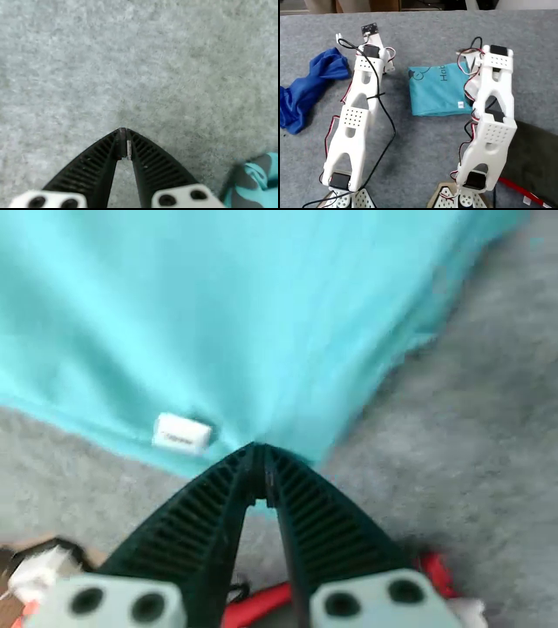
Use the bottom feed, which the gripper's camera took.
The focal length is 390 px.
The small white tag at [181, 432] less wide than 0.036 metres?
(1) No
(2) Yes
(2)
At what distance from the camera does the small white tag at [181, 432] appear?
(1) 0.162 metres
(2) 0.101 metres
(1)
